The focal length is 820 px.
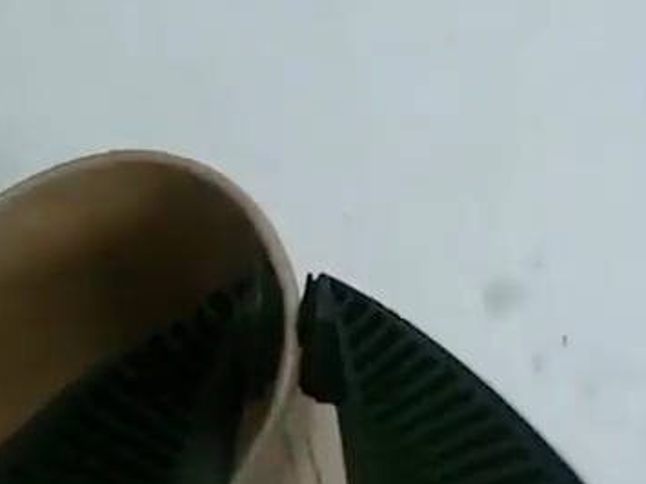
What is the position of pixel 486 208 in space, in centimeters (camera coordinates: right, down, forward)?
(6.0, -1.2, 30.0)

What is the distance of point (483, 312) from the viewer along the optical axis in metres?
0.298

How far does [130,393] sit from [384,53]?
21.6 cm

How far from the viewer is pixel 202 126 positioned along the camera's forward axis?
0.287 meters

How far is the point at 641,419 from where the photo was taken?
0.303 m

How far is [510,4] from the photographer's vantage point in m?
0.305

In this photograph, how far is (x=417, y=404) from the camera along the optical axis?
0.344 ft

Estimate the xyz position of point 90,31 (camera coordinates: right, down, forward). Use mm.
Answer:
(-81, -73, 283)

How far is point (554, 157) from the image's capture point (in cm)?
30.5

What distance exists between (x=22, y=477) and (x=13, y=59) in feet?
0.725

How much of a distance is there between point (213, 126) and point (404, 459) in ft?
0.685

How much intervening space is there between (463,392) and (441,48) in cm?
21.6

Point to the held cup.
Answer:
(2, 339)

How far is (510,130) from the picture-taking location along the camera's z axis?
30.3 centimetres

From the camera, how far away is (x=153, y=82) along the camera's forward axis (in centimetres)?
28.5
